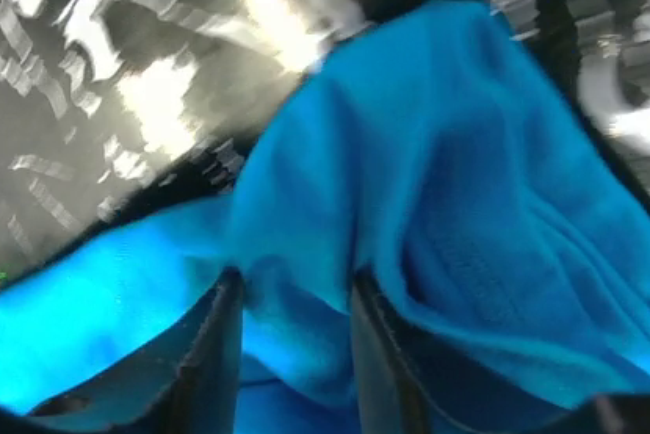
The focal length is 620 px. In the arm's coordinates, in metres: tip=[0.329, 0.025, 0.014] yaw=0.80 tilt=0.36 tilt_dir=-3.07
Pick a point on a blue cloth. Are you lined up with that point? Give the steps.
Blue cloth: pixel (429, 163)
Going straight down, the gripper lands at: (295, 290)
Gap right in the image ≈ 0.027 m
Gap up in the image ≈ 0.039 m
Image right, in the arm's axes = (cos(yaw), sin(yaw)) = (cos(0.80), sin(0.80)) = (0.697, 0.717)
Image up, in the arm's axes = (-sin(yaw), cos(yaw)) = (-0.717, 0.697)
Move = gap right × image right + gap up × image up = 0.027 × (0.697, 0.717) + 0.039 × (-0.717, 0.697) = (-0.009, 0.047) m
New position = tip + move = (0.329, 0.025) + (-0.009, 0.047) = (0.320, 0.072) m
Distance to move = √((-0.009)² + 0.047²) = 0.048 m
Lined up (within 0.02 m)? 0.048 ≥ 0.02, so no
